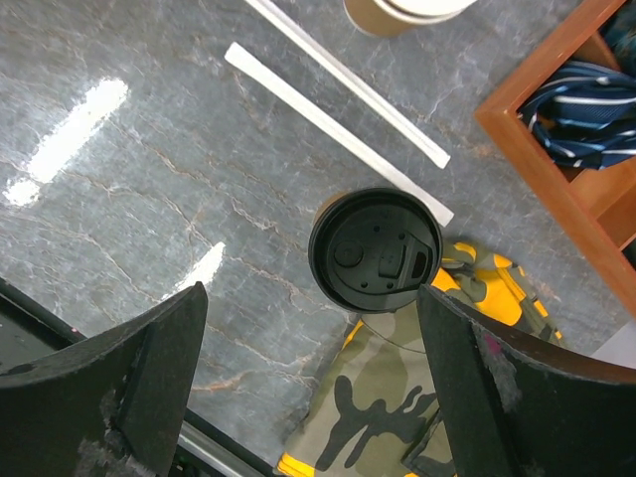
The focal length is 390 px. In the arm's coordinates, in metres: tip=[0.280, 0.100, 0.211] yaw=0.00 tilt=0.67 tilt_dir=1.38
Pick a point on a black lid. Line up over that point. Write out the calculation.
Black lid: at (376, 238)
Spot straight below the gripper: (278, 215)
Error right in the picture ≈ 0.055 m
Error up in the picture ≈ 0.000 m
Picture right, in the arm's axes = (cos(yaw), sin(yaw)) = (cos(0.00), sin(0.00)) = (1.000, 0.000)
Picture up, in the arm's axes = (-sin(yaw), cos(yaw)) = (0.000, 1.000)
Move = error right × picture right + error up × picture up = 0.055 × (1.000, 0.000) + 0.000 × (0.000, 1.000) = (0.055, 0.000) m
New position = tip + move = (0.280, 0.100) + (0.055, 0.000) = (0.335, 0.100) m
Length of the move = √(0.055² + 0.000²) = 0.055 m
Lined up to begin with (within 0.02 m)? 0.055 ≥ 0.02, so no
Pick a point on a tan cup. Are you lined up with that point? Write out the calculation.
Tan cup: at (376, 17)
Spot straight below the gripper: (278, 215)
Error right in the picture ≈ 0.064 m
Error up in the picture ≈ 0.143 m
Picture right, in the arm's axes = (cos(yaw), sin(yaw)) = (cos(0.00), sin(0.00)) = (1.000, 0.000)
Picture up, in the arm's axes = (-sin(yaw), cos(yaw)) = (0.000, 1.000)
Move = error right × picture right + error up × picture up = 0.064 × (1.000, 0.000) + 0.143 × (0.000, 1.000) = (0.064, 0.143) m
New position = tip + move = (0.280, 0.100) + (0.064, 0.143) = (0.344, 0.243) m
Length of the move = √(0.064² + 0.143²) = 0.157 m
Lined up (within 0.02 m)? 0.157 ≥ 0.02, so no
